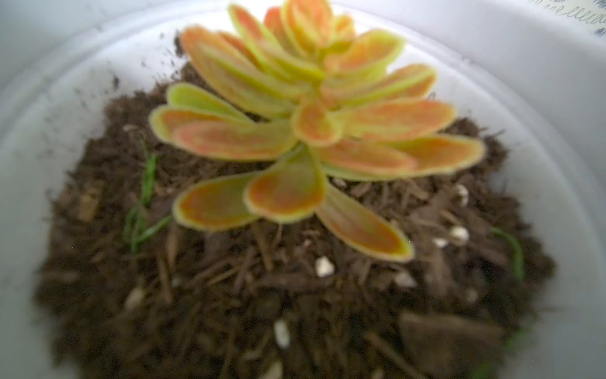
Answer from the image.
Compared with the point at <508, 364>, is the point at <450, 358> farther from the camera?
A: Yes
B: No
B
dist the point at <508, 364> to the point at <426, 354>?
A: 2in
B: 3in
B
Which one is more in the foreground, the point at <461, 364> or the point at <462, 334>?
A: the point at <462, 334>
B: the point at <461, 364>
B
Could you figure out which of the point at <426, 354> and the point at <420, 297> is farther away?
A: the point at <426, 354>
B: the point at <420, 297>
B
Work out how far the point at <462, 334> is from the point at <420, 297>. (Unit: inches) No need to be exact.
1in.
